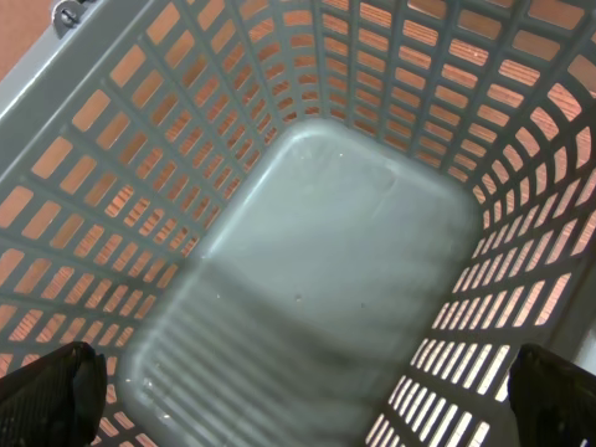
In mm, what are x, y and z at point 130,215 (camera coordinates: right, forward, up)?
(-132, 316, 6)

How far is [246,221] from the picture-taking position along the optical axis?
1.410 feet

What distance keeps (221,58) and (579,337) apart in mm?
280

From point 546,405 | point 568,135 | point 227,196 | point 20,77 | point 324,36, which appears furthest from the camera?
point 227,196

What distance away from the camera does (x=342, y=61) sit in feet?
1.147

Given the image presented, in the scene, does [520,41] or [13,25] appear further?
[13,25]

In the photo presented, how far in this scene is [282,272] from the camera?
409 millimetres

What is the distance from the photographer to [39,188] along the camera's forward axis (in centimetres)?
22.2

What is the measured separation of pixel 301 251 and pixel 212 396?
0.164 m

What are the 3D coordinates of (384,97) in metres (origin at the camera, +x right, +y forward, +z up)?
(0.076, 0.357, 0.111)

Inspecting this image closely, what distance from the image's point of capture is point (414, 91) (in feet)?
1.067

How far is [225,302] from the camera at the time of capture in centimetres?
40.7

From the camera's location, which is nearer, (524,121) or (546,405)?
(546,405)

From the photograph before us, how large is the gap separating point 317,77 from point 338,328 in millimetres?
240

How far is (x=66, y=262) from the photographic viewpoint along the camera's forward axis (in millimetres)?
272

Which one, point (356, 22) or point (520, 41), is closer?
point (520, 41)

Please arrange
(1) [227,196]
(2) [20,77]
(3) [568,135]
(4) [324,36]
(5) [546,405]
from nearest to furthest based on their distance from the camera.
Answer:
1. (5) [546,405]
2. (2) [20,77]
3. (3) [568,135]
4. (4) [324,36]
5. (1) [227,196]

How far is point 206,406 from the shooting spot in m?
0.380

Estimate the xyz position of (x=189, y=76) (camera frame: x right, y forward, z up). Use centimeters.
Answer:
(-7.8, 28.7, 10.5)

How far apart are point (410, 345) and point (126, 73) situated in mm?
319

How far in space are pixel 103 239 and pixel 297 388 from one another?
21.7 cm

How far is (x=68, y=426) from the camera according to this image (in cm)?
8.3

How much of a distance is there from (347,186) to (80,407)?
36.4 centimetres
